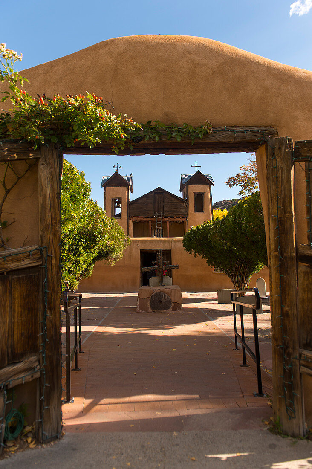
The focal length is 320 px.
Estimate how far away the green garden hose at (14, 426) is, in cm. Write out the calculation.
Opposite edges: (14, 409), (12, 440)
Physical span ≈ 30.9 cm
Span in the image = √((14 - 12)² + (440 - 409)²) = 31 px
Depth = focal length × physical span / span in the image = 320 × 30.9 / 31 = 319.0 cm
